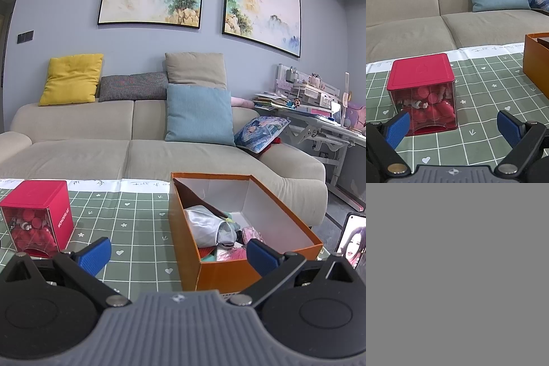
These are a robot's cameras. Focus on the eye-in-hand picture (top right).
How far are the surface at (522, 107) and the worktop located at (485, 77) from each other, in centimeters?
The real-world distance between the surface at (522, 107) and the worktop located at (485, 77) is approximately 15.6 cm.
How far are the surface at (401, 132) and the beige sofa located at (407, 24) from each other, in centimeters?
The real-world distance between the surface at (401, 132) and the beige sofa located at (407, 24) is approximately 100.9 cm.
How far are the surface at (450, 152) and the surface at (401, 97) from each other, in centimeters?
The real-world distance between the surface at (450, 152) and the surface at (401, 97) is approximately 13.0 cm.
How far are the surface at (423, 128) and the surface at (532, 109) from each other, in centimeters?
The real-world distance between the surface at (423, 128) and the surface at (532, 109) is approximately 23.7 cm.
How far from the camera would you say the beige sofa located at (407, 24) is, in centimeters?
Looking through the camera, the beige sofa located at (407, 24) is about 101.3 cm away.
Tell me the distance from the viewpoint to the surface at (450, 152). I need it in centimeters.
The estimated depth of the surface at (450, 152) from the camera is 32.5 cm.
